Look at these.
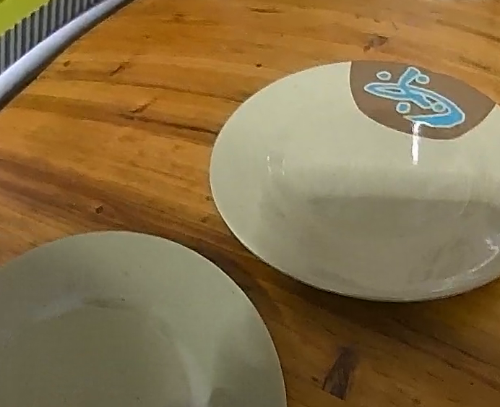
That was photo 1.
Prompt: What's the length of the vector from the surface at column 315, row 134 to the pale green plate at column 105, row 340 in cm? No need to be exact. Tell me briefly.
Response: Roughly 14 centimeters in a straight line.

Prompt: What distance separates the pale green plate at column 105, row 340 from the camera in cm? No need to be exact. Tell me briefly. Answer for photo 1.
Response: 16 centimeters.

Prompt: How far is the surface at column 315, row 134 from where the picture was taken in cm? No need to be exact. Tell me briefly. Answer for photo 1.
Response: About 22 centimeters from the camera.

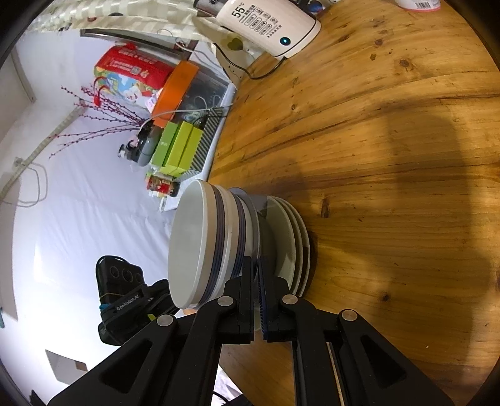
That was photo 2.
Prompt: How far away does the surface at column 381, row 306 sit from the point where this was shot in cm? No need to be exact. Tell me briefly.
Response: Its depth is about 10 centimeters.

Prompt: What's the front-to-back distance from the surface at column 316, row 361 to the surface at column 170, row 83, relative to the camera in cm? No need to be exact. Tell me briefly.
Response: It's 45 centimeters deeper.

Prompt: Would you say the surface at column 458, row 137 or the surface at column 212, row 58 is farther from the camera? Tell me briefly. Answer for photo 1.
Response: Farther: the surface at column 212, row 58

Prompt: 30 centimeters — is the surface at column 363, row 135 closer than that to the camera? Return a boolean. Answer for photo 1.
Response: True

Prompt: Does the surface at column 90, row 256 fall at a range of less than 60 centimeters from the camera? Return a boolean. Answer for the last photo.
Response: False

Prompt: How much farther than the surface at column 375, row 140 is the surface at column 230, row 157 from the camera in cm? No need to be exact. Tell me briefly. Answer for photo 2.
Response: by 25 centimeters

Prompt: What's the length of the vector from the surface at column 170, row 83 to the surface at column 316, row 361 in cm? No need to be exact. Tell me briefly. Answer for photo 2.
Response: That's roughly 70 centimeters.

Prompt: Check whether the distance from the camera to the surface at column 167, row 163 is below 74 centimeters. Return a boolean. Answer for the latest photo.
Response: True

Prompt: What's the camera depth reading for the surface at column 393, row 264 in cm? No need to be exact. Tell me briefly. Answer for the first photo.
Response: I'd estimate 16 centimeters.

